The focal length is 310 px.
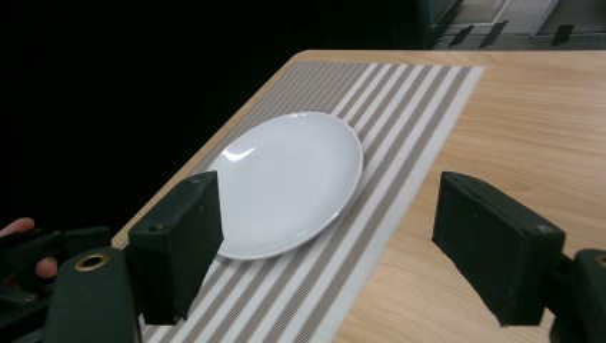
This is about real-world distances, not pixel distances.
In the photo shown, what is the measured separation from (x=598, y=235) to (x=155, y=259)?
0.269 metres

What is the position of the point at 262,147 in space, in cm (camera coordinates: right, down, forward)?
(-5.2, -3.0, 40.2)

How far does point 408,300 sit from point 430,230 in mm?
60

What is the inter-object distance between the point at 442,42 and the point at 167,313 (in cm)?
169.4

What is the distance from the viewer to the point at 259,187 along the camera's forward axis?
364 millimetres

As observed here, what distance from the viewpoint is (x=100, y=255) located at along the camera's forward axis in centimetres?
6.5

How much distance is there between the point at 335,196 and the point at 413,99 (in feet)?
0.508

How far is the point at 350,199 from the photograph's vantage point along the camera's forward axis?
0.303 meters

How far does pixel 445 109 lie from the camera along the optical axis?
13.12 inches

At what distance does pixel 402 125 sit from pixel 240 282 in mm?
234

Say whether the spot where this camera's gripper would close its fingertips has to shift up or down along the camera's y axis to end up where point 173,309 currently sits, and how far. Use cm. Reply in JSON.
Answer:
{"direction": "down", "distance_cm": 2.4}

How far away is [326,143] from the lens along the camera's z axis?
36.7 centimetres

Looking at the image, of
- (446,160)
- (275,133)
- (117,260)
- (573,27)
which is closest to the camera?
(117,260)

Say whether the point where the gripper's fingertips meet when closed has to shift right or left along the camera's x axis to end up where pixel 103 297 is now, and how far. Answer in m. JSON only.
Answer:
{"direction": "left", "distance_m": 0.043}

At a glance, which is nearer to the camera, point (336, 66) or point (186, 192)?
point (186, 192)

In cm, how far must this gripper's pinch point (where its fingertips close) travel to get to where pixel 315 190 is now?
21.7

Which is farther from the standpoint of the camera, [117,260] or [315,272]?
[315,272]

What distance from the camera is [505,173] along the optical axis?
25.9cm

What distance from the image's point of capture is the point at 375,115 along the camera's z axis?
37.0 cm

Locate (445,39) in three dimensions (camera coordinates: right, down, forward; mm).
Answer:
(683, -631, 1478)

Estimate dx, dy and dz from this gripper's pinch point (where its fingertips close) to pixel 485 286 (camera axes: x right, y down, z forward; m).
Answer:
(0.036, 0.022, -0.037)

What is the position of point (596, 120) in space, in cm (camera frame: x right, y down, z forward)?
(24.6, -4.2, 25.8)

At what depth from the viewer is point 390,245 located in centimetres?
25.7

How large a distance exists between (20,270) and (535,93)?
0.502 m

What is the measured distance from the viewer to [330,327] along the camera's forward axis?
0.764 feet

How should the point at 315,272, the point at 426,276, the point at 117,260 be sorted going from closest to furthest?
the point at 117,260
the point at 426,276
the point at 315,272

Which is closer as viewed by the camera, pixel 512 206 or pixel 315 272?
pixel 512 206
